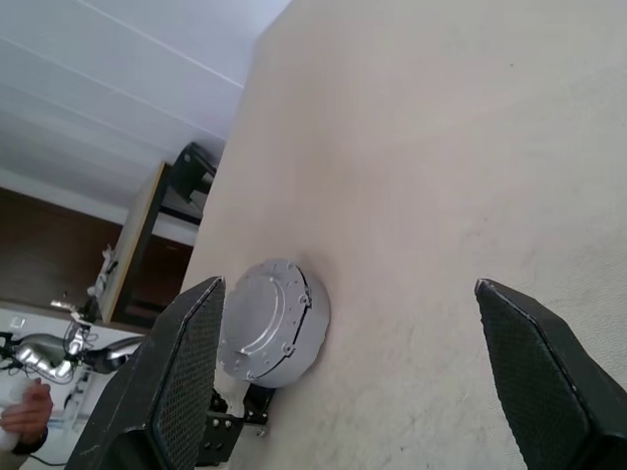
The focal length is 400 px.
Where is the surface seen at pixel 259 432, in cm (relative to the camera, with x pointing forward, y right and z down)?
(32.9, -4.5, 16.6)

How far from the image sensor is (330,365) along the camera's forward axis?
28.4 centimetres

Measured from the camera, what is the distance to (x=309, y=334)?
0.937 feet

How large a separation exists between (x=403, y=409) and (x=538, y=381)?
0.163m

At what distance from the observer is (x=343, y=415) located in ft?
0.853

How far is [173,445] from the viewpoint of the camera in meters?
0.065

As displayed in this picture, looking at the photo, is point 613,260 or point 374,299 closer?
point 613,260

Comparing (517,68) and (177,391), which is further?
(517,68)

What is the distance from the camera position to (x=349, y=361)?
10.65 inches

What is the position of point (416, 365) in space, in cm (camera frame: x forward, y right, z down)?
(22.4, 5.8, 7.4)

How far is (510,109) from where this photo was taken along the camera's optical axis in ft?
0.735

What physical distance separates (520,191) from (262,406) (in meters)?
0.246

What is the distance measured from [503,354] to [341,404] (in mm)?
196

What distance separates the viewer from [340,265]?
0.313 m

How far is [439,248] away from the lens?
23.5cm

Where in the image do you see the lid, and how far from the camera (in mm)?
[267, 310], 295 mm

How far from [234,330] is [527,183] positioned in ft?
0.750

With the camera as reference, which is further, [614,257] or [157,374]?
[614,257]
